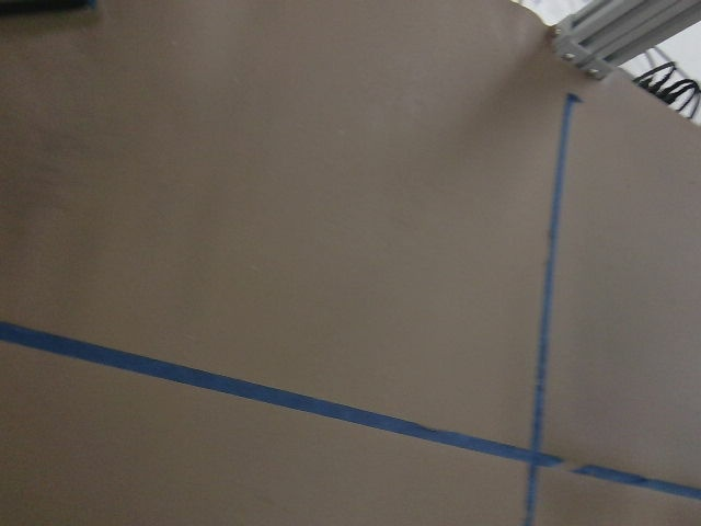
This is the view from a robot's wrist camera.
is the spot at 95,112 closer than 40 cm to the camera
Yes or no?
yes
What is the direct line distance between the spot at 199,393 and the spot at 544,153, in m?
It comes to 0.382 m.
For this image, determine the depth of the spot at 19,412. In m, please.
0.280 m.
